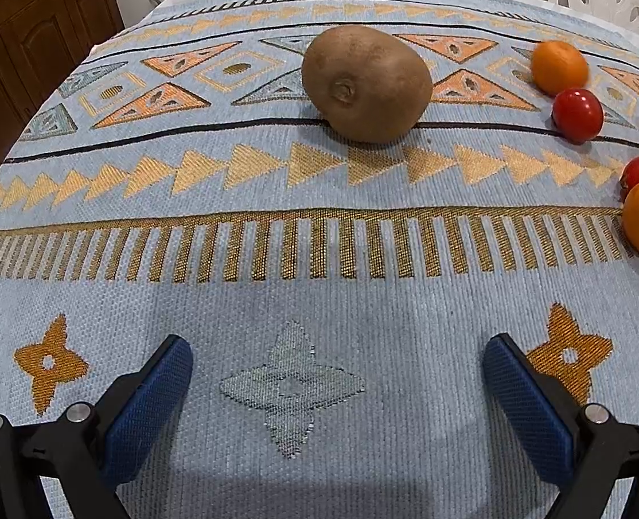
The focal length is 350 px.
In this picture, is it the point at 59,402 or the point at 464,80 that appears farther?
the point at 464,80

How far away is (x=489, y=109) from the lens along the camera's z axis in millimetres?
176

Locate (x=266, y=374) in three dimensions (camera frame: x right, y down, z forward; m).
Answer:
(-0.017, 0.037, 0.108)

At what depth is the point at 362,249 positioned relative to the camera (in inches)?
5.16

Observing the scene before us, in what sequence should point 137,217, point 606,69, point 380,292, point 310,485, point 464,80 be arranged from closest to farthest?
point 310,485, point 380,292, point 137,217, point 464,80, point 606,69

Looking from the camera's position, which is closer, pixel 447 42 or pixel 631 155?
pixel 631 155

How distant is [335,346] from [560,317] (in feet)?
0.283

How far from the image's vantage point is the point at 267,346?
0.371 ft

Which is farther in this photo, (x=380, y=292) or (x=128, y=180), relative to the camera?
(x=128, y=180)

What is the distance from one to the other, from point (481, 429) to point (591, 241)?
0.333ft

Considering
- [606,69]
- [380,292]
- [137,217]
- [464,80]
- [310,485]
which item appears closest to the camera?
[310,485]

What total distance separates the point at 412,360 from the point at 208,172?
11.8 centimetres

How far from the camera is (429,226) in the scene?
13.6 centimetres

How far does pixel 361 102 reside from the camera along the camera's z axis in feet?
0.440

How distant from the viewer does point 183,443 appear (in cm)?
9.6

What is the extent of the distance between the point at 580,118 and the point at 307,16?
8.75 inches

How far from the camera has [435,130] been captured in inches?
6.54

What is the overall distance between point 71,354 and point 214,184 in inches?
3.77

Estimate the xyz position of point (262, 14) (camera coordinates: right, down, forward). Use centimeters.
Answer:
(-5.3, -21.3, 25.4)

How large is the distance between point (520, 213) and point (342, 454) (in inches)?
4.74

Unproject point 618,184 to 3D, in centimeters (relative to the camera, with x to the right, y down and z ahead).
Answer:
(16.9, -4.0, 14.5)

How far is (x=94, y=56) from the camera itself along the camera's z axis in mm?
248

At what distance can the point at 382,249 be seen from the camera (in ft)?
0.429
